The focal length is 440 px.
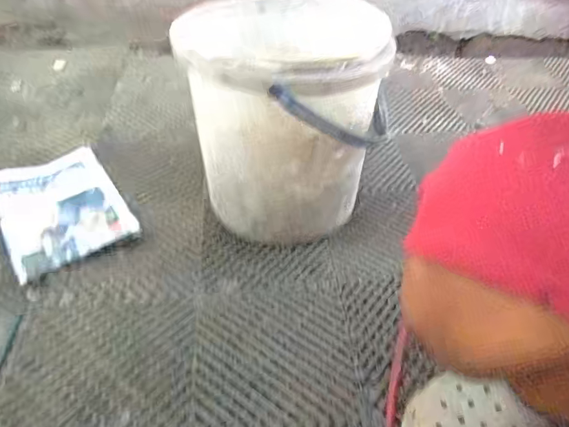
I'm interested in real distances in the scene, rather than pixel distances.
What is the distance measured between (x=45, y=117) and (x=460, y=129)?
0.944 m

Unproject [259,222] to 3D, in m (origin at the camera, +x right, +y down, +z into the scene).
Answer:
(-0.036, 0.013, 0.697)

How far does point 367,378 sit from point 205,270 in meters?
0.297

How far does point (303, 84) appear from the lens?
19.85 inches

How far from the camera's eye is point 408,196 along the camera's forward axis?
848mm

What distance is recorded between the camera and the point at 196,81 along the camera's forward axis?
57.4cm

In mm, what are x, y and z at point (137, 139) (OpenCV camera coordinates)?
(-306, -160, 982)

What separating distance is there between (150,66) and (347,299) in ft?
2.546

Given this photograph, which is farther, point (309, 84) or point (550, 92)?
point (550, 92)

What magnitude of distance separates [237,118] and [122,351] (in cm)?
32.6

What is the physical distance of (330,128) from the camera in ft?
1.793

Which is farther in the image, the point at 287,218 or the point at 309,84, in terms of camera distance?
the point at 287,218

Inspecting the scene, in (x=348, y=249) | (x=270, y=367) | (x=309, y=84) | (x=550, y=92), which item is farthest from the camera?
(x=550, y=92)

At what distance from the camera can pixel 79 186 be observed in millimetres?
821

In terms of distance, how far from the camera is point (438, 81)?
1.224m

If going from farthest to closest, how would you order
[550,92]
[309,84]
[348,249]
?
[550,92], [348,249], [309,84]

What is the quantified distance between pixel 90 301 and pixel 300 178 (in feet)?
1.087

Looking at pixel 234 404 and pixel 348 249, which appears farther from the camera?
pixel 348 249

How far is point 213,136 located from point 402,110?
0.629 meters

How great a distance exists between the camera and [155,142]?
962 millimetres

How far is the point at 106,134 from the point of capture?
0.979 m

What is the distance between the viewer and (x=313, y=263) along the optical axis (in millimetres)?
710

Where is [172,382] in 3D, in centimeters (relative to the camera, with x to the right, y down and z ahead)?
(-13.1, 20.3, 56.2)
